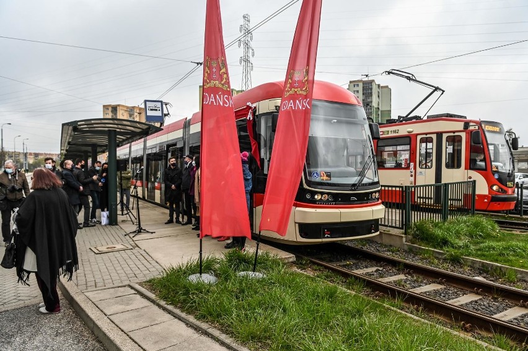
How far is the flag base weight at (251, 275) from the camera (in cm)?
516.4
